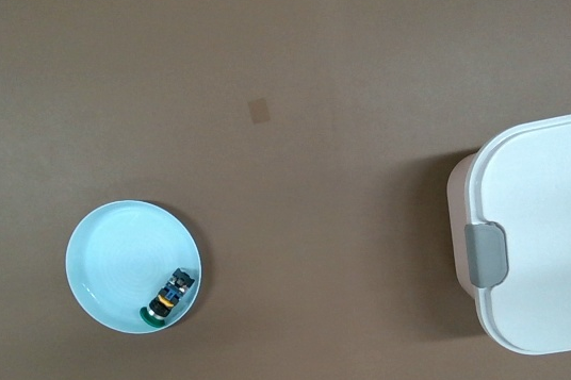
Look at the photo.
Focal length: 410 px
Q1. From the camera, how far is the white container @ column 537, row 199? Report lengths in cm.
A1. 39 centimetres

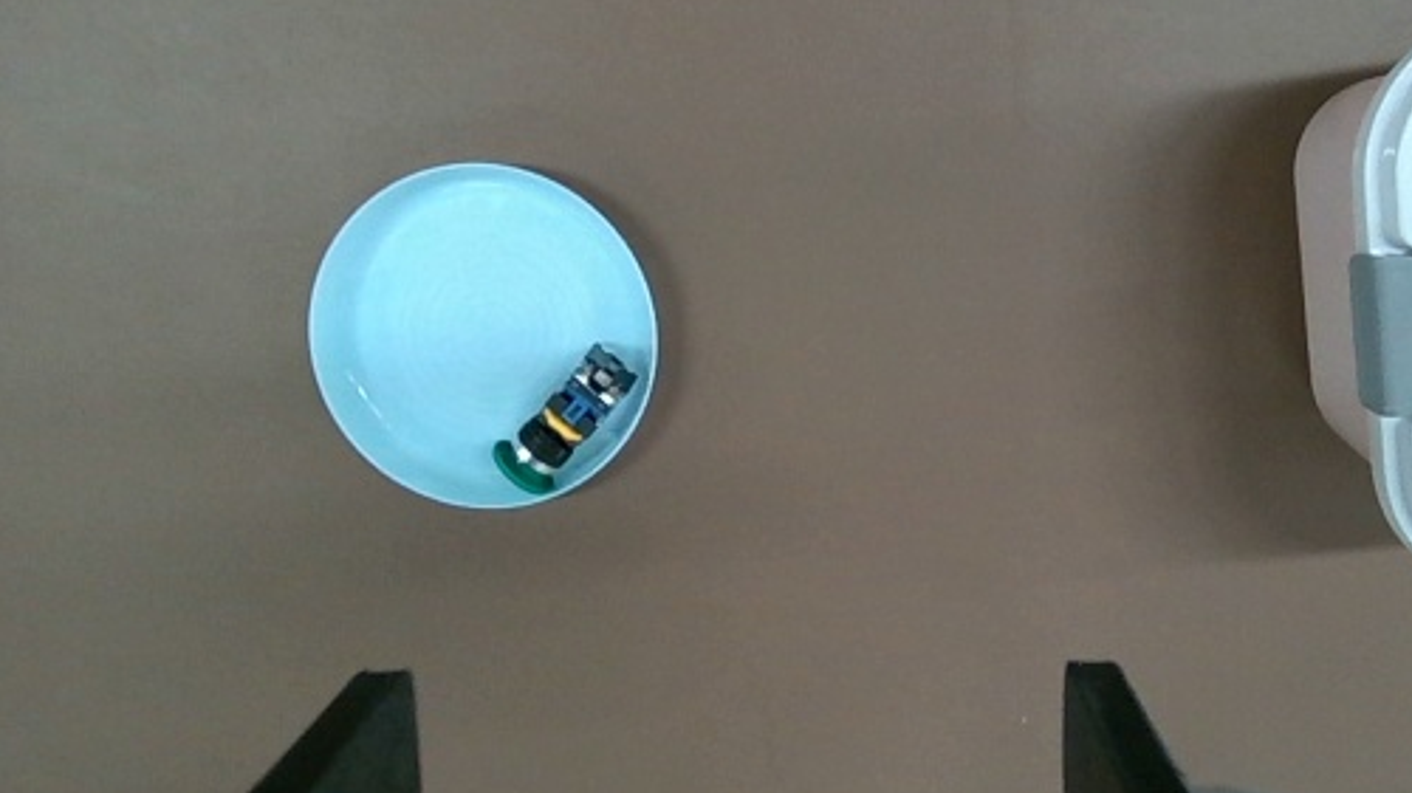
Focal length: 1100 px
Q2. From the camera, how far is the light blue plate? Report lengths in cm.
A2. 59 centimetres

